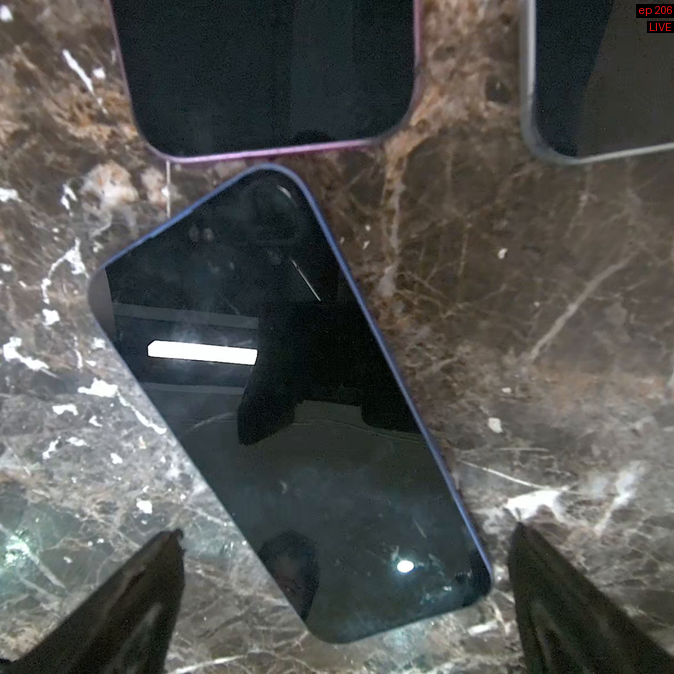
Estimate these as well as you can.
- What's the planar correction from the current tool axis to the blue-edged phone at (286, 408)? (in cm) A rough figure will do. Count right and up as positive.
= (-2, 1)
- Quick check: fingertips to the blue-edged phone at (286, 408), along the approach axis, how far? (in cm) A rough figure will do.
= 3
